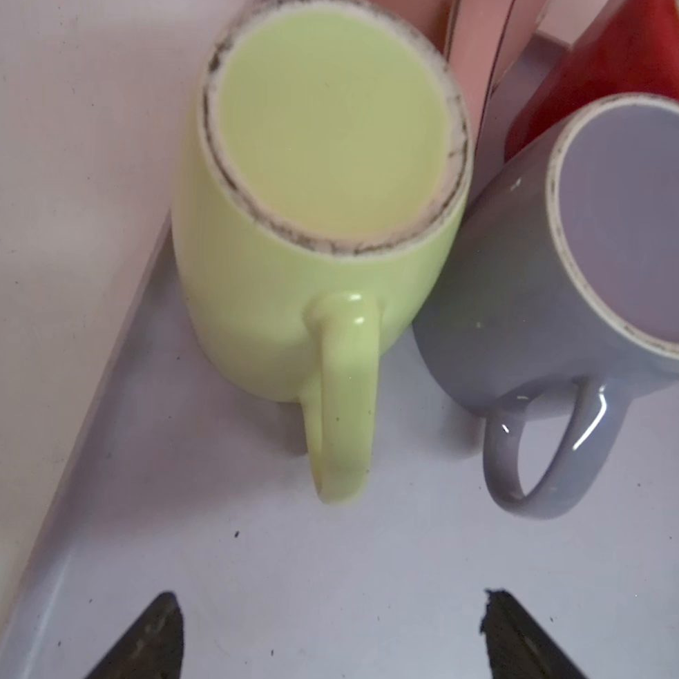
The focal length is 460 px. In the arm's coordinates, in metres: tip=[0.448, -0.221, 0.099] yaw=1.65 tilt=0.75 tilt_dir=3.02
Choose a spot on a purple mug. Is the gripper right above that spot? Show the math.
Purple mug: at (599, 275)
Going straight down, the gripper lands at: (290, 568)
Gap right in the image ≈ 0.070 m
Gap up in the image ≈ 0.075 m
Image right, in the arm's axes = (cos(yaw), sin(yaw)) = (cos(1.65), sin(1.65)) = (-0.079, 0.997)
Image up, in the arm's axes = (-sin(yaw), cos(yaw)) = (-0.997, -0.079)
Move = gap right × image right + gap up × image up = 0.070 × (-0.079, 0.997) + 0.075 × (-0.997, -0.079) = (-0.080, 0.064) m
Goal = tip + move = (0.448, -0.221) + (-0.080, 0.064) = (0.368, -0.157) m
Length of the move = √((-0.080)² + 0.064²) = 0.102 m
Lined up (within 0.02 m)? 0.102 ≥ 0.02, so no
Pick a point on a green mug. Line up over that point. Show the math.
Green mug: at (313, 202)
Going straight down, the gripper lands at: (290, 568)
Gap right in the image ≈ -0.007 m (as if seen from straight overhead; perspective puts the point's pixel right of the landing spot)
Gap up in the image ≈ 0.075 m
Image right, in the arm's axes = (cos(yaw), sin(yaw)) = (cos(1.65), sin(1.65)) = (-0.079, 0.997)
Image up, in the arm's axes = (-sin(yaw), cos(yaw)) = (-0.997, -0.079)
Move = gap right × image right + gap up × image up = -0.007 × (-0.079, 0.997) + 0.075 × (-0.997, -0.079) = (-0.074, -0.013) m
Goal = tip + move = (0.448, -0.221) + (-0.074, -0.013) = (0.374, -0.234) m
Length of the move = √((-0.074)² + (-0.013)²) = 0.075 m
Lined up already (within 0.02 m)? 0.075 ≥ 0.02, so no
